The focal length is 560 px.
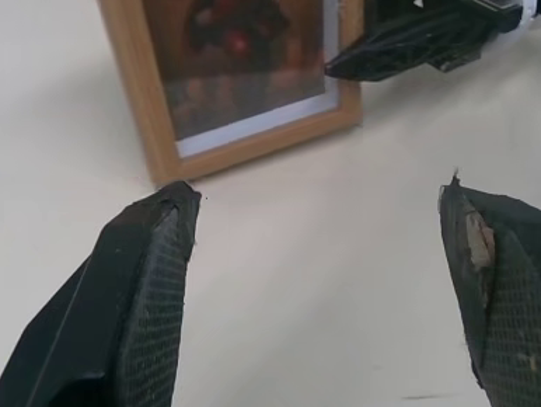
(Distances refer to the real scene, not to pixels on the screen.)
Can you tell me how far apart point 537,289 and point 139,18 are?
0.180m

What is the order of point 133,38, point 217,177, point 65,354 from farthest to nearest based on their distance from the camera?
1. point 217,177
2. point 133,38
3. point 65,354

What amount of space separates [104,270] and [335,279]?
189 mm

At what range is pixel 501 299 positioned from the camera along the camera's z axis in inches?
3.13

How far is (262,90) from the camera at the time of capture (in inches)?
10.28

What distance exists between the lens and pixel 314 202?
0.272 meters

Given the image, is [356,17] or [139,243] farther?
[356,17]

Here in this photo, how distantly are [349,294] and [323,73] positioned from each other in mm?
106

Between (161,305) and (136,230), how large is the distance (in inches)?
0.43

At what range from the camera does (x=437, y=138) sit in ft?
0.998

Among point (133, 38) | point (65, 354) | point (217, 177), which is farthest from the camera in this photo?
point (217, 177)

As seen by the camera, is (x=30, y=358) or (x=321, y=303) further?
(x=321, y=303)

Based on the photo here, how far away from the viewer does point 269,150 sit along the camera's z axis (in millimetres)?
277

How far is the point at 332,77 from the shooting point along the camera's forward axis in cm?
27.3

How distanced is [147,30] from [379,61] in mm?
111

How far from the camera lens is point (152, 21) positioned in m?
0.214

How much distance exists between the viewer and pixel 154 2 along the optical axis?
0.210 metres

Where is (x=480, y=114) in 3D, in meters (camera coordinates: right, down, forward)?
(0.122, -0.052, 0.318)

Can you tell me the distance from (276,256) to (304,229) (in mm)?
20

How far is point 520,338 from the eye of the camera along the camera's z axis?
7.4 centimetres

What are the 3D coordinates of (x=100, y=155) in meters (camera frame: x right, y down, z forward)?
(-0.083, -0.024, 0.270)

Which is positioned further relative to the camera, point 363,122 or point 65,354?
point 363,122

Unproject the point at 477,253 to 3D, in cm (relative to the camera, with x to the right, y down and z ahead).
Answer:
(3.1, 0.7, 8.4)
